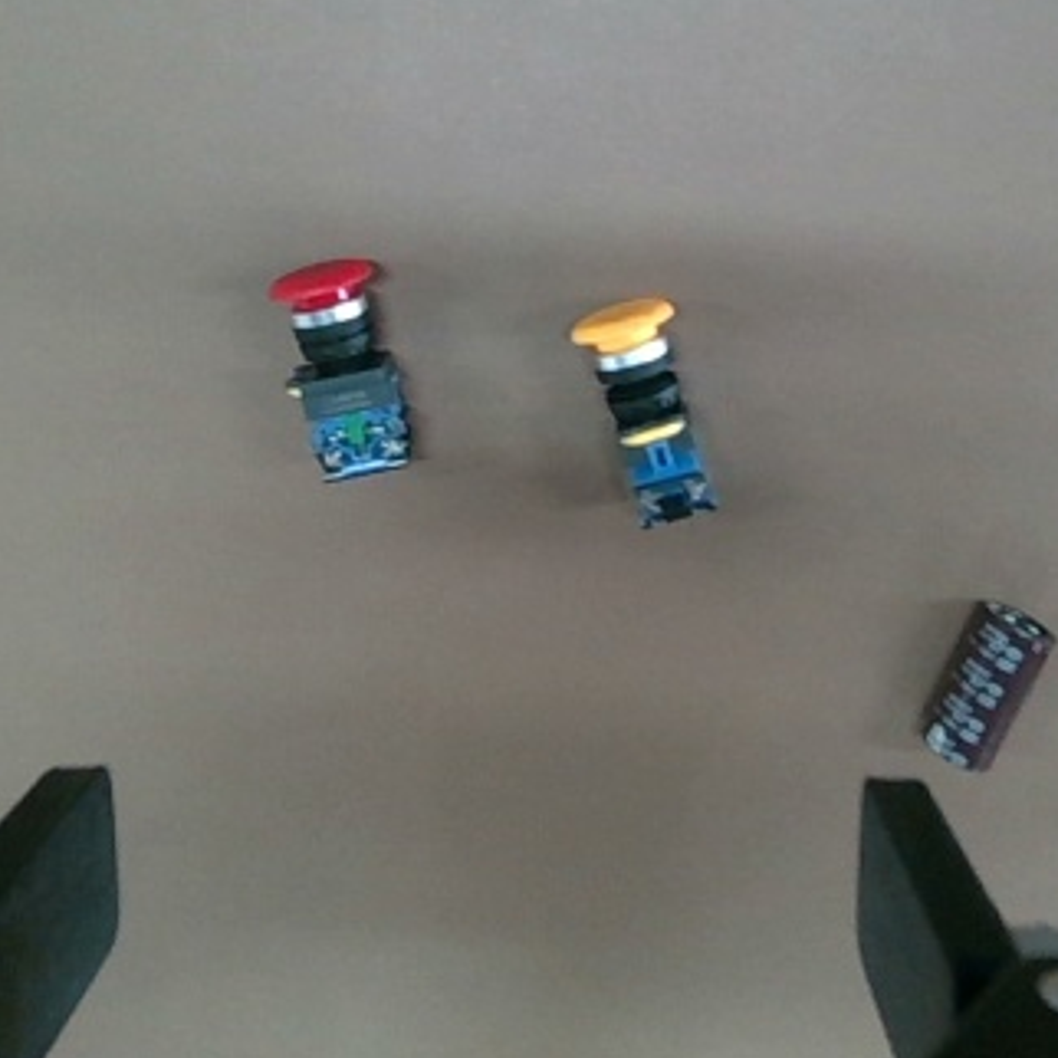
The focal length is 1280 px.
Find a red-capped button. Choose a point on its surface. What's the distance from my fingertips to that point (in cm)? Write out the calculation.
Where the fingertips would meet: at (499, 809), depth: about 16.4 cm
Red-capped button: at (323, 284), depth: about 45.9 cm
Forward = object depth - fingertip depth = 45.9 - 16.4 = 29.5 cm
Right of the fingertips: about -8.3 cm
Down from the fingertips: about -8.2 cm
Total distance = sqrt(forward^2 + right^2 + down^2) = sqrt(29.5^2 + (-8.3)^2 + (-8.2)^2) = 31.7 cm
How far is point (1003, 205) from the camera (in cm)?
47.8
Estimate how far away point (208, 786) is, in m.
0.535
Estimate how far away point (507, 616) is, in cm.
51.7
